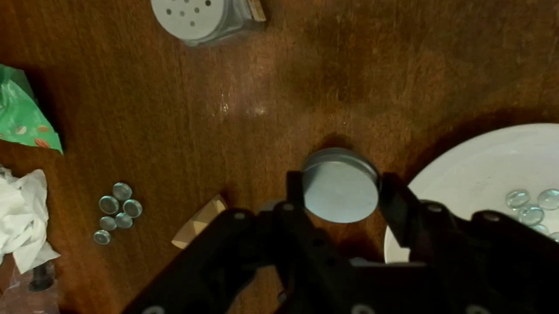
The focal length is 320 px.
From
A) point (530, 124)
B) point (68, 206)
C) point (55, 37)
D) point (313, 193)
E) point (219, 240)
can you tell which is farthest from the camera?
point (68, 206)

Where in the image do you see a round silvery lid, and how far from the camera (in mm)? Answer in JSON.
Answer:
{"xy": [340, 192], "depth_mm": 164}

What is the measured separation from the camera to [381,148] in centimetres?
29.3

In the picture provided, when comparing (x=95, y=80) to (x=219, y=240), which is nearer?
(x=219, y=240)

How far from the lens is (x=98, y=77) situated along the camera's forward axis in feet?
0.97

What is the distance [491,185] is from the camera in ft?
0.94

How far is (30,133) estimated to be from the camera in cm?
30.5

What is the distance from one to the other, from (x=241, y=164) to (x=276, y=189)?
1.67 inches

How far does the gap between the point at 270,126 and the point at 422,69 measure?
0.14m

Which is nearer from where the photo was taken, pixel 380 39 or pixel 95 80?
pixel 380 39

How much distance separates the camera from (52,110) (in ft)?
1.02

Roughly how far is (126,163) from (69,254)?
0.495 ft

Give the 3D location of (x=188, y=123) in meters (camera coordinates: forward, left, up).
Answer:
(0.303, 0.089, 0.033)

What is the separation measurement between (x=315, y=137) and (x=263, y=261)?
189 millimetres

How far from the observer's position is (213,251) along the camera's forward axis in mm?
98

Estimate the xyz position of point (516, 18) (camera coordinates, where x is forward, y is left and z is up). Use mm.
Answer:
(244, -179, 107)

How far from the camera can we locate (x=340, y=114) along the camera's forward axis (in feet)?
0.94

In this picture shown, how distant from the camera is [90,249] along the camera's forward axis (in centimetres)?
37.0
